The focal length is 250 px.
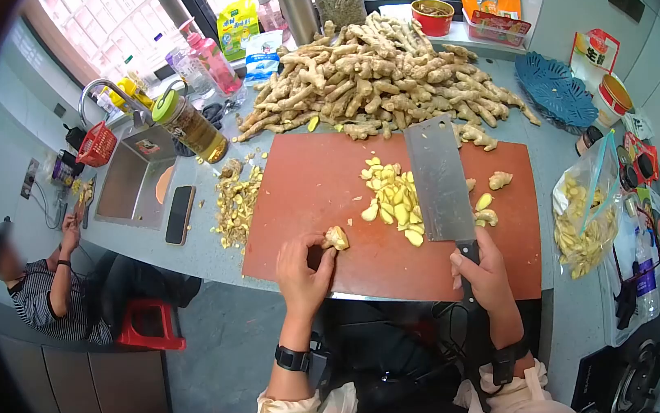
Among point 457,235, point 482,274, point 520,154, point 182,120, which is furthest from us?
point 182,120

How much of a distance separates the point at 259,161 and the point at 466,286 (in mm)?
462

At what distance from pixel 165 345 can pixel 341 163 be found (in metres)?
1.62

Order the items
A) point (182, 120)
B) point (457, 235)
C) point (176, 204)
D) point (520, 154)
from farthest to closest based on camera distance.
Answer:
point (176, 204), point (182, 120), point (520, 154), point (457, 235)

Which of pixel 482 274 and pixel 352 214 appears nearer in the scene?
pixel 482 274

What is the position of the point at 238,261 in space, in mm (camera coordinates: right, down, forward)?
(-182, 107, 460)

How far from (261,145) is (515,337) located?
2.005 ft

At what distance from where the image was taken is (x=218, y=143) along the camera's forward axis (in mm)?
558

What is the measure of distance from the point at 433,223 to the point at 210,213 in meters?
0.45

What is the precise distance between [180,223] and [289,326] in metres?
0.36

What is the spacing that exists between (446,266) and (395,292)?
9.0cm

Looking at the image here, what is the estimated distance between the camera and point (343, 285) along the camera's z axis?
1.267 feet

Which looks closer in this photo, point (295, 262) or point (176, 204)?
point (295, 262)

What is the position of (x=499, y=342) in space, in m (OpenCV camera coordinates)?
(0.248, 0.208, 0.268)

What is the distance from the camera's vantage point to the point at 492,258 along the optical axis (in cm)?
27.1

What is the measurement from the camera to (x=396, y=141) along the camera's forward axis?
0.45 m

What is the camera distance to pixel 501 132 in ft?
1.33

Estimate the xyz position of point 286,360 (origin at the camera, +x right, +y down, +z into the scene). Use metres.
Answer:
(-0.073, 0.243, 0.337)

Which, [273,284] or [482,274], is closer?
[482,274]

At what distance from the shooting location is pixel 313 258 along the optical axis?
0.41m

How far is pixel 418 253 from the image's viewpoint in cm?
36.7

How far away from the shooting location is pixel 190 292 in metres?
1.32

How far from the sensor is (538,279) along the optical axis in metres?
0.29
